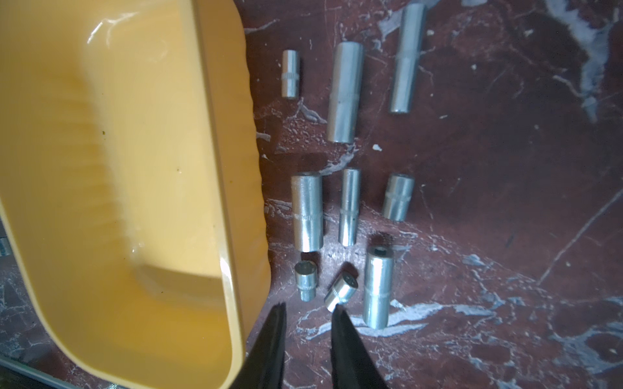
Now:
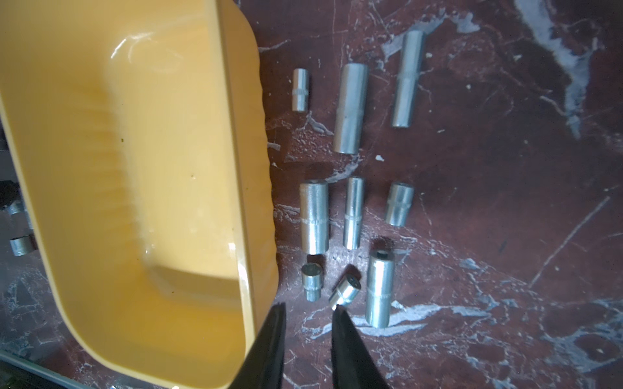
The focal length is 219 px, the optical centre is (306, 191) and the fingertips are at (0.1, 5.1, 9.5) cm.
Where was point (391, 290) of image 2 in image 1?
[390, 289]
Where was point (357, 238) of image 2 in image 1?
[353, 234]
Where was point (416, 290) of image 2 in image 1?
[417, 289]
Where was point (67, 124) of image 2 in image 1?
[41, 115]
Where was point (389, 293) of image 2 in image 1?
[388, 292]
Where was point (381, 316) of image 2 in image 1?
[379, 316]
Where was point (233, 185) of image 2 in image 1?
[213, 177]
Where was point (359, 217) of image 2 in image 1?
[355, 211]
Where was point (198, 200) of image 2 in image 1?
[185, 196]
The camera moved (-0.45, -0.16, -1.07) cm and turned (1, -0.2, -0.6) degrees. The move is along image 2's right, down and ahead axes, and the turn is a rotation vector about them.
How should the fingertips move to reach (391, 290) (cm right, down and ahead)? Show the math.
Match in image 1: (390, 289)
Lens distortion: small
With the camera's turn undone = (390, 289) rotated by (-1, 0.2, 0.6) degrees = (390, 295)
Disparity in y = 295 − 290 = 5 px, too small to triangulate
Depth by eye ≈ 14.8 cm
Right of the camera ≈ 5.8 cm
Down from the camera ≈ 6.3 cm
Offset = (right, down, depth) − fingertips = (5.8, 6.3, 14.8) − (0.1, 5.1, 9.5) = (5.7, 1.2, 5.3) cm
Between the fingers? no
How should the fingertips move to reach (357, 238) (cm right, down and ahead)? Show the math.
Match in image 1: (353, 234)
Lens distortion: small
With the camera's turn undone = (353, 234) rotated by (-1, 0.2, 0.6) degrees = (353, 239)
Disparity in x = 353 − 357 = -4 px, too small to triangulate
Depth by eye ≈ 15.1 cm
Right of the camera ≈ 3.5 cm
Down from the camera ≈ 3.0 cm
Offset = (right, down, depth) − fingertips = (3.5, 3.0, 15.1) − (0.1, 5.1, 9.5) = (3.4, -2.1, 5.6) cm
Between the fingers? no
